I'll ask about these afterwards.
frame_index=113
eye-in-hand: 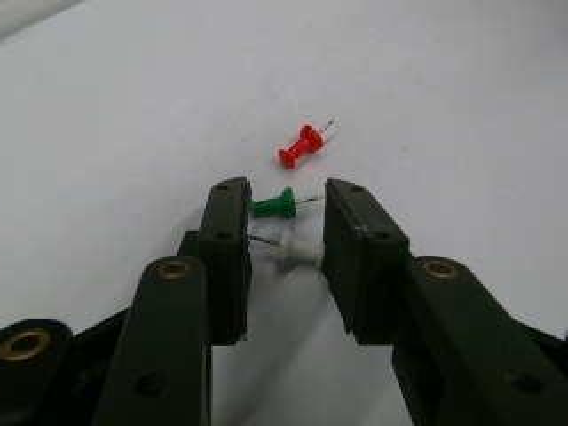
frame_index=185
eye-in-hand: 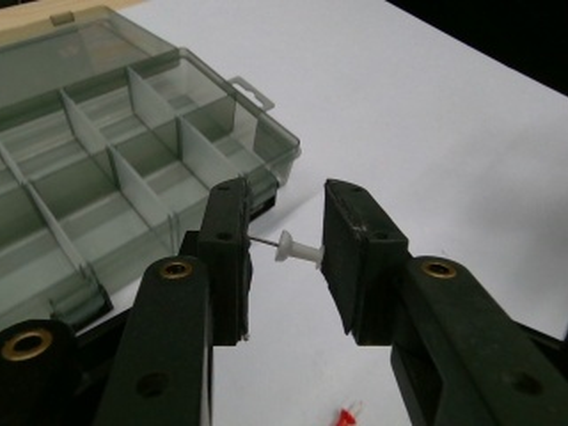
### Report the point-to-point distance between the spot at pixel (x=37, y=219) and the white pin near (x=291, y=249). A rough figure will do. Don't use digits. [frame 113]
three inches

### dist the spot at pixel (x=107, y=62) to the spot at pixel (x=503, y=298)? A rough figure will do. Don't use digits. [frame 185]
thirteen inches

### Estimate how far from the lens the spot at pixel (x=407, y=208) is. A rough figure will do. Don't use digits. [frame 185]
eleven inches

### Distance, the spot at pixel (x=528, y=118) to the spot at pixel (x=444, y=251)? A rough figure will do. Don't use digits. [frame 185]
eight inches

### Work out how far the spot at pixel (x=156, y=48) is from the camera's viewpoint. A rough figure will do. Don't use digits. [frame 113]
six inches

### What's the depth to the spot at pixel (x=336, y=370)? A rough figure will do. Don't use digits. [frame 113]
four inches

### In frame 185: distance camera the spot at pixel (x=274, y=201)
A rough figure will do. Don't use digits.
ten inches

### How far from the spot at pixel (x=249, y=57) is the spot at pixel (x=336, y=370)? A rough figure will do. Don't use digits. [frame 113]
four inches

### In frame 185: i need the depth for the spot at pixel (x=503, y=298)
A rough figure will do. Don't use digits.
ten inches

